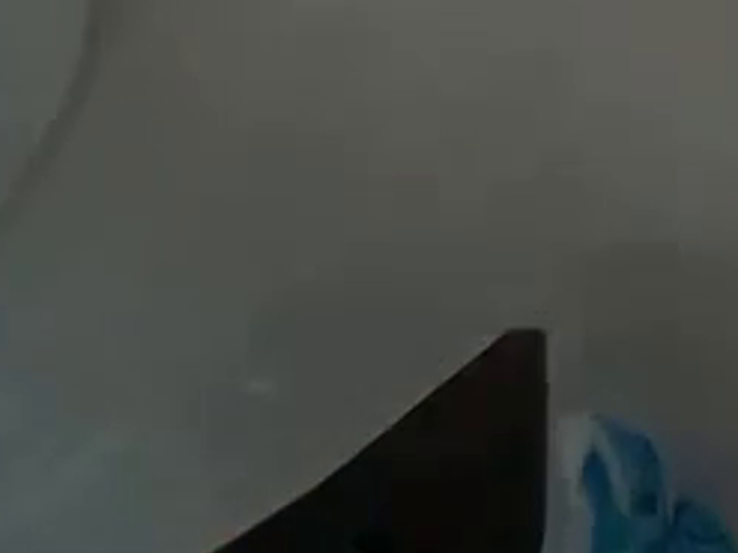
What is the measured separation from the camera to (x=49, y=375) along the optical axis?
0.171 meters

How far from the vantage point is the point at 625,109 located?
145mm

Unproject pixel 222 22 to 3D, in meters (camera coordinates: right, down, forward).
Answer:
(-0.023, -0.042, 0.166)

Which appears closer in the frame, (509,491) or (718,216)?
(509,491)

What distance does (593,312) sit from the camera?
145mm

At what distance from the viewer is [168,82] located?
0.551 ft

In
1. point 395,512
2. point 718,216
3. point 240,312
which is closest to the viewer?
point 395,512

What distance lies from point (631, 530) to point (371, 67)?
82mm

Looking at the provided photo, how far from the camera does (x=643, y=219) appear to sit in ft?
0.470

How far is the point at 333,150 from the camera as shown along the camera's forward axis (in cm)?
15.9

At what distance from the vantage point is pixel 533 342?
0.100m

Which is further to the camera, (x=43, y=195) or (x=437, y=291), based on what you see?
(x=43, y=195)

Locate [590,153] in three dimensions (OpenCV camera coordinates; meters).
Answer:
(0.034, -0.019, 0.146)

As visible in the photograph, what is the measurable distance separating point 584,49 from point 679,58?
0.050 ft

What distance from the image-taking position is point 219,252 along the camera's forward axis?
16.4 cm

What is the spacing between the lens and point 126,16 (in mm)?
171

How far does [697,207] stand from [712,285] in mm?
12

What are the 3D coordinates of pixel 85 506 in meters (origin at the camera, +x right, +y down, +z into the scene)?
(-0.043, 0.036, 0.168)

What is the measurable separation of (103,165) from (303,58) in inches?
1.47

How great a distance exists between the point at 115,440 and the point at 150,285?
0.025 metres

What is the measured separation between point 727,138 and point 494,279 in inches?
1.65

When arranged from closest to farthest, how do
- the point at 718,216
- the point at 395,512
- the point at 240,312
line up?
the point at 395,512
the point at 718,216
the point at 240,312

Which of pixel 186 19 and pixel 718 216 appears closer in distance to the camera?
pixel 718 216
